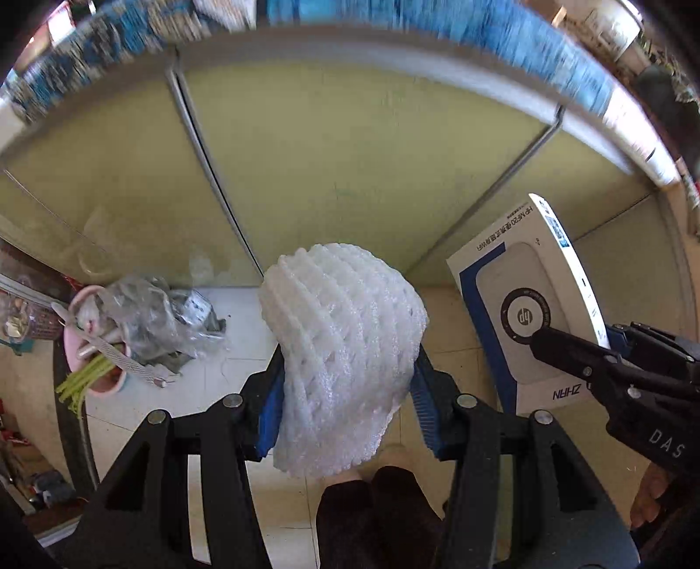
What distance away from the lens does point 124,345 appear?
50.6 cm

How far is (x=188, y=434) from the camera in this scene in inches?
2.39

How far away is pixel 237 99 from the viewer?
16.1 cm

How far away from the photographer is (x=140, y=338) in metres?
0.514

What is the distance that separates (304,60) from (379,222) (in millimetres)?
268

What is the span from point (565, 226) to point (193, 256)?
0.713 metres

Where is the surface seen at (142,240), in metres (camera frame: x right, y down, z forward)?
(-0.367, -0.075, 0.370)

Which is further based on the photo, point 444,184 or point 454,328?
point 454,328

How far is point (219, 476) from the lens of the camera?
45 mm

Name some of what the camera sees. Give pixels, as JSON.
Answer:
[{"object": "white foam fruit net", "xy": [345, 350]}, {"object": "pink bin", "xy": [83, 345]}]

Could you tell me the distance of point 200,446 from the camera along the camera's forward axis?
2.38 inches

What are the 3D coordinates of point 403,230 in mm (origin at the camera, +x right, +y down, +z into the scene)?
(83, -81, 413)

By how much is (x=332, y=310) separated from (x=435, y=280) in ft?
2.167

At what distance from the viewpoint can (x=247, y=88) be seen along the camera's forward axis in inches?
5.98

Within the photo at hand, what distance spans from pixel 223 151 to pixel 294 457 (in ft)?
0.831

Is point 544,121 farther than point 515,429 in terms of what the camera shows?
Yes

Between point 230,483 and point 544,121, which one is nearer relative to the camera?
point 230,483

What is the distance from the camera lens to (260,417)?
0.069 m
